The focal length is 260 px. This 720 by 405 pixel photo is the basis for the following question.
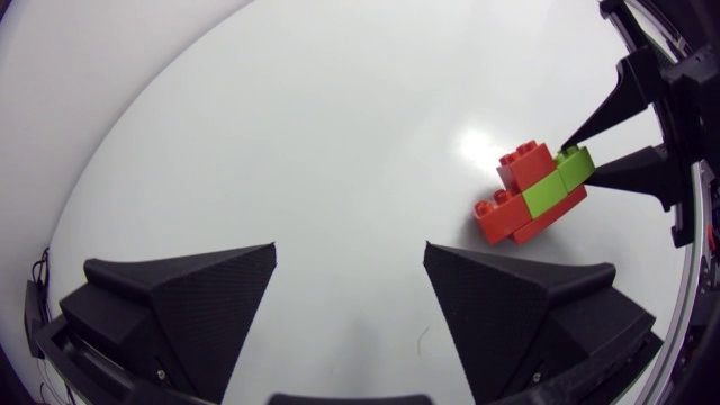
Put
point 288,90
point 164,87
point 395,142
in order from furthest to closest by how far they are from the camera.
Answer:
point 164,87 → point 288,90 → point 395,142

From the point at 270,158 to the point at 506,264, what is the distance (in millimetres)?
200

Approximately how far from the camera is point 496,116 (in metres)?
0.200

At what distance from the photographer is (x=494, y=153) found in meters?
0.185

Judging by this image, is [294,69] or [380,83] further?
[294,69]

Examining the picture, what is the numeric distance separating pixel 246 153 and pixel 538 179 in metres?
0.234

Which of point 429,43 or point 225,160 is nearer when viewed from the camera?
point 225,160

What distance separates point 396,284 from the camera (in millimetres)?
158

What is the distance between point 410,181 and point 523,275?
5.64 inches

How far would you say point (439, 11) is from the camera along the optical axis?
11.24 inches

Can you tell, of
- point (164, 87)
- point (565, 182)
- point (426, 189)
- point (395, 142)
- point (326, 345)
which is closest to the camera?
point (565, 182)

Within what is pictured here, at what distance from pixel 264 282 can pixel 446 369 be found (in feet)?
0.430

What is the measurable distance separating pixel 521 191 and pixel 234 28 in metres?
0.466

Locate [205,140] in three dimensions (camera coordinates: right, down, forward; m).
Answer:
(-0.154, -0.046, 0.244)

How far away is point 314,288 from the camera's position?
0.543 feet

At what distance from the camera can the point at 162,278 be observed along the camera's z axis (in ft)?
0.145

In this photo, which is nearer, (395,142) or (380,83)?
(395,142)

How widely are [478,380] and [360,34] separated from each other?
1.092 feet

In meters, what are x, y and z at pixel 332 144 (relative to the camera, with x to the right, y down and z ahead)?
(-0.013, -0.032, 0.213)

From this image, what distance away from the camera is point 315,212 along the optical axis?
0.189m

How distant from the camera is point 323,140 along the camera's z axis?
0.708ft

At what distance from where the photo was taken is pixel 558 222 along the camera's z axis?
151 millimetres

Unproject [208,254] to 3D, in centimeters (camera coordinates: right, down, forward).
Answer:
(-4.6, 2.3, 7.2)
